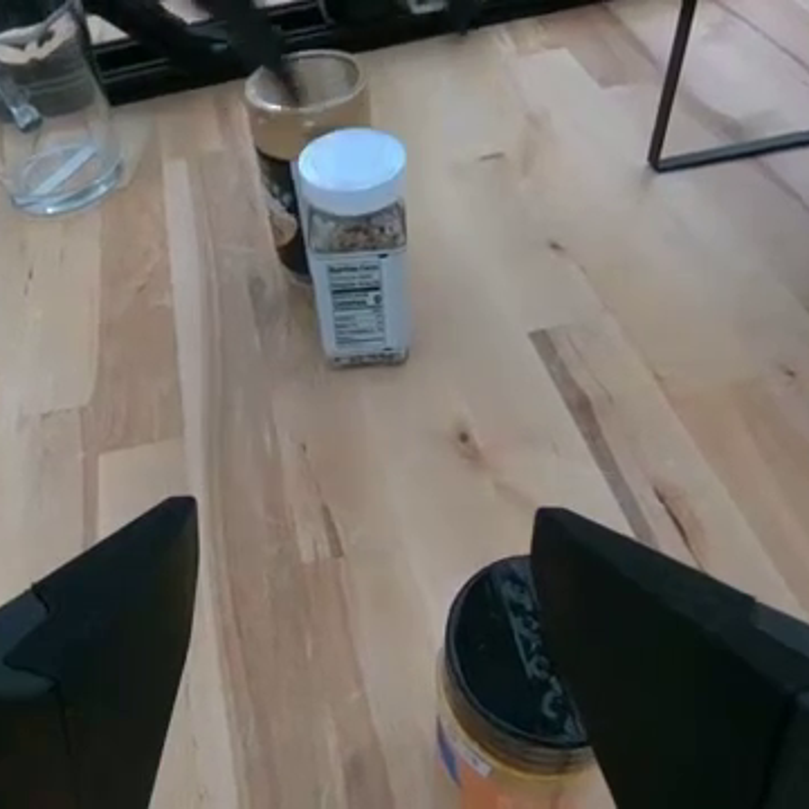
The overall length of the white-lidded jar at x=353, y=243 works out to 11.2 cm.
To grasp the white-lidded jar at x=353, y=243, the gripper must open about 4.3 cm.
Of the white-lidded jar at x=353, y=243 and the black-lidded jar at x=513, y=673, the one in front from the camera's view is the black-lidded jar.
